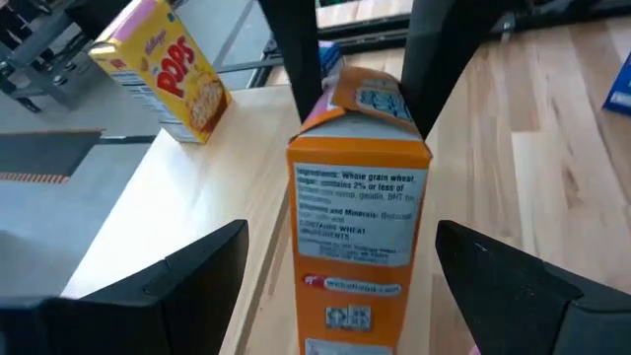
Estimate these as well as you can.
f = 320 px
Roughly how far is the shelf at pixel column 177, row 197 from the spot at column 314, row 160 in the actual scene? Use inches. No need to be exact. 10
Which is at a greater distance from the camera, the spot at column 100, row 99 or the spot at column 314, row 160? spot at column 100, row 99
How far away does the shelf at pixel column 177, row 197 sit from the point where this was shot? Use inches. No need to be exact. 12
